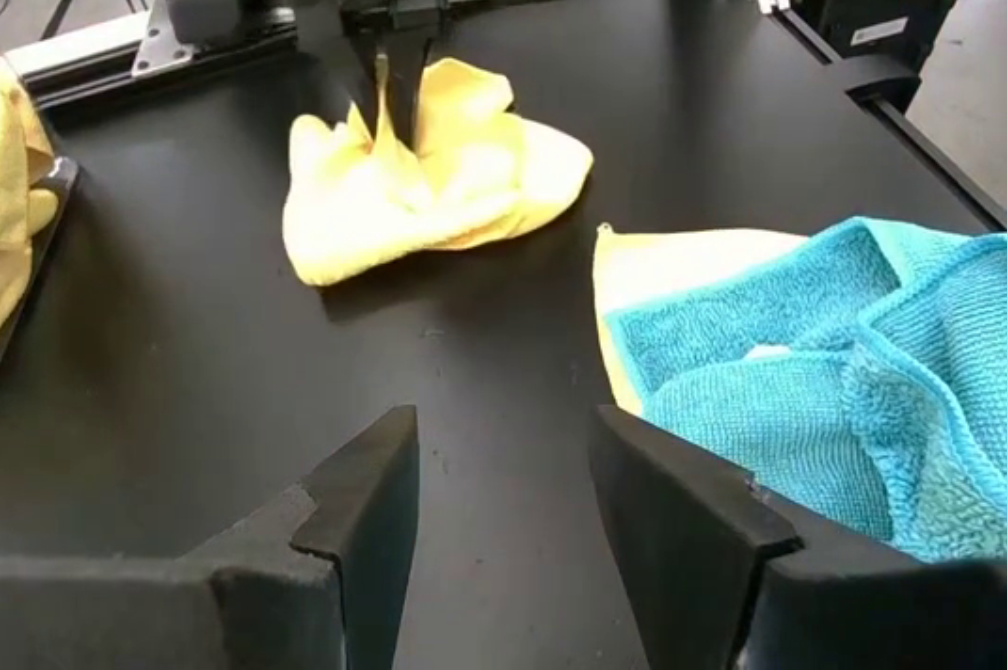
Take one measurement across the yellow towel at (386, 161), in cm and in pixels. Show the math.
Physical span ≈ 13.9 cm
Endpoints: (290, 186), (538, 122)
Apparent span = sqrt((538 - 290)^2 + (186 - 122)^2) = 256 px
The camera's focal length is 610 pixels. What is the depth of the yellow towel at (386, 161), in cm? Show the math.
Distance = focal length * physical span / apparent span = 610 * 13.9 / 256 = 33.1 cm
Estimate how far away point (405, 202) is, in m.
0.30
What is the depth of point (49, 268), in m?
0.38
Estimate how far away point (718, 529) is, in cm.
6.5
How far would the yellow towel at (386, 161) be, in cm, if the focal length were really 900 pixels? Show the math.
Distance = focal length * physical span / apparent span = 900 * 13.9 / 256 = 48.9 cm
